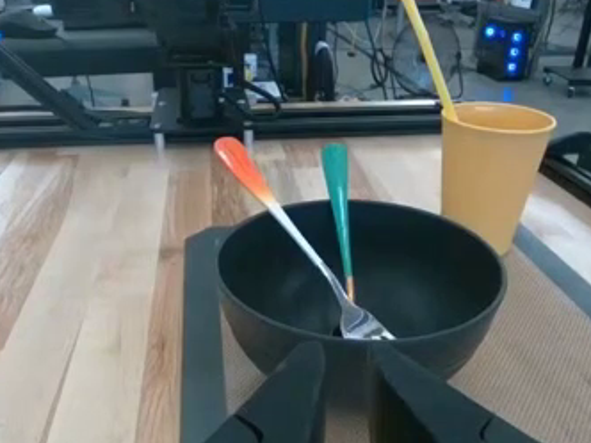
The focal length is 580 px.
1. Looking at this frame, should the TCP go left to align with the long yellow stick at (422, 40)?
no
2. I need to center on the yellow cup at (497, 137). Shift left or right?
Relative to my fingers, the yellow cup at (497, 137) is on my right.
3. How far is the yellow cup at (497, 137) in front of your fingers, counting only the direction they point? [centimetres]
The remaining forward travel before the fingers are even with the yellow cup at (497, 137) is 29.9 centimetres.
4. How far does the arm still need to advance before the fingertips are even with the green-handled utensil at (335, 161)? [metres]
The gripper's remaining advance to be level with the green-handled utensil at (335, 161) is 0.267 metres.
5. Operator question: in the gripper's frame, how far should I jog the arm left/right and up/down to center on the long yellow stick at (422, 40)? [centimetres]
The alignment correction needed for the long yellow stick at (422, 40) in the gripper's frame is 7.8 centimetres right and 6.3 centimetres up.
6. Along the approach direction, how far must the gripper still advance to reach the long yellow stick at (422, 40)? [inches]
Along where the gripper points, the separation between its tips and the long yellow stick at (422, 40) is 12.7 inches.
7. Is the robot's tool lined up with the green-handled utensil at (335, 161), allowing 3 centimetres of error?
yes
